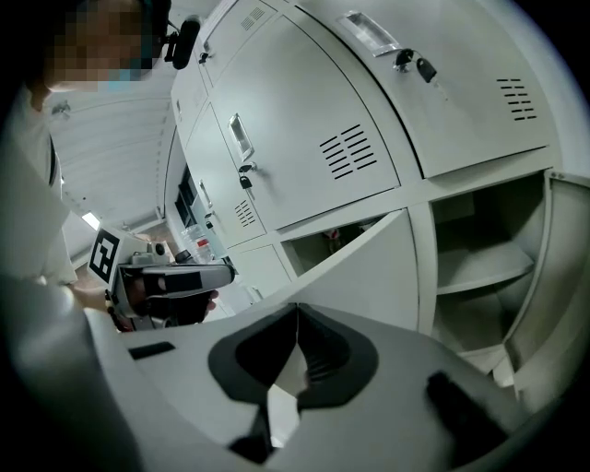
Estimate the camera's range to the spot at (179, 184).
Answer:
2.366 metres.
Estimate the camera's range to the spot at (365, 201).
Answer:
0.194 metres.
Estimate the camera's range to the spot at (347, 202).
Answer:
0.206 metres.
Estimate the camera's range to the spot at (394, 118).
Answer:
0.127 metres.
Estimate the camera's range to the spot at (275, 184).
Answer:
0.258 metres.
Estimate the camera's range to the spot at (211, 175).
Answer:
0.380 metres.
